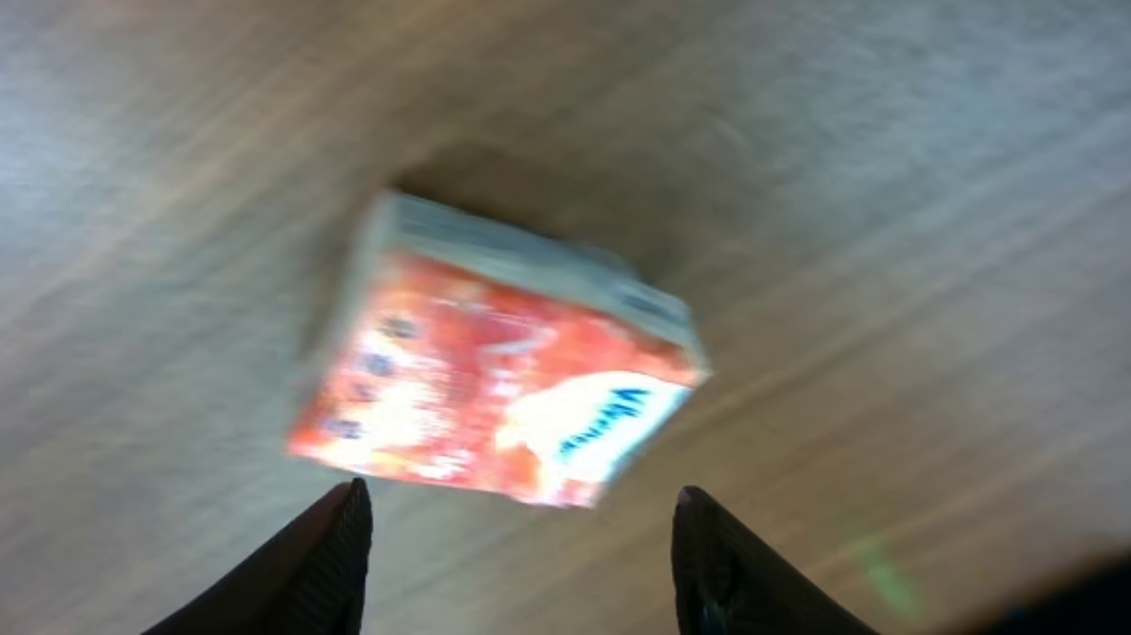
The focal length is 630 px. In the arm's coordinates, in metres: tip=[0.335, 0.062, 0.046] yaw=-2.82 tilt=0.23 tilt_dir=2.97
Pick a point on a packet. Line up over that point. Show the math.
Packet: at (512, 360)
Going straight down, the gripper lands at: (490, 394)
Error right in the image ≈ 0.003 m
Error up in the image ≈ 0.007 m
Image right, in the arm's axes = (cos(yaw), sin(yaw)) = (cos(-2.82), sin(-2.82)) = (-0.949, -0.316)
Image up, in the arm's axes = (-sin(yaw), cos(yaw)) = (0.316, -0.949)
Move = error right × image right + error up × image up = 0.003 × (-0.949, -0.316) + 0.007 × (0.316, -0.949) = (-0.001, -0.008) m
New position = tip + move = (0.335, 0.062) + (-0.001, -0.008) = (0.334, 0.054) m
Length of the move = √((-0.001)² + (-0.008)²) = 0.008 m
Lined up before moving (within 0.02 m)? 0.008 < 0.02, so yes
